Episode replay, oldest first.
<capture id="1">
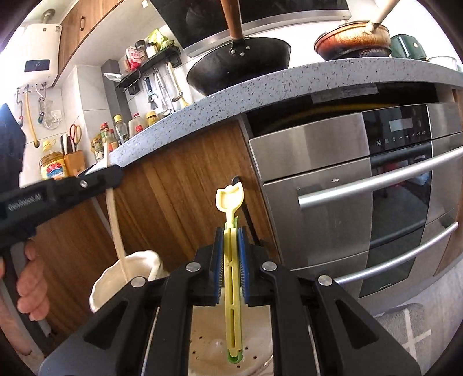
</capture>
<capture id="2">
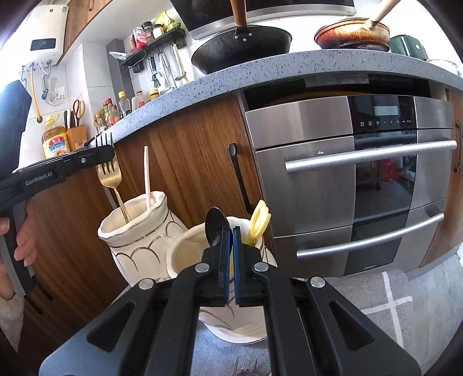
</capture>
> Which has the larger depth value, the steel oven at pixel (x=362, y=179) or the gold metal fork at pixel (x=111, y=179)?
steel oven
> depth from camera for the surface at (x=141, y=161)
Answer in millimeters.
402
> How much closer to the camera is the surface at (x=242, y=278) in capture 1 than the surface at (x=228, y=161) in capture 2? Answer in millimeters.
276
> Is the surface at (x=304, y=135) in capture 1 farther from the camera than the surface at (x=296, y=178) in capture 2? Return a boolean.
False
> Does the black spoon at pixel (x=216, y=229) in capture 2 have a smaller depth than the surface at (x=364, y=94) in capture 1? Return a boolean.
True
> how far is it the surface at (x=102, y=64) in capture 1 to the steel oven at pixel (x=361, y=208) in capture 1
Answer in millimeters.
1451
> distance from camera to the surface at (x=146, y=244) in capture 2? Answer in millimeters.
136
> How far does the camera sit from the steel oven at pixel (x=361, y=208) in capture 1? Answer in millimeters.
262
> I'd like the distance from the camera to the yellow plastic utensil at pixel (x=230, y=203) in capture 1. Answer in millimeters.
151
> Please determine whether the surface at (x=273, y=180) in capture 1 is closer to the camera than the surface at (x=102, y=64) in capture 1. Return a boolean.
True
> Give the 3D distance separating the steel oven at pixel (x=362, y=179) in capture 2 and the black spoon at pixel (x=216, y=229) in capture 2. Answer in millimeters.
336
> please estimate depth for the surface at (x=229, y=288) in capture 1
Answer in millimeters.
97
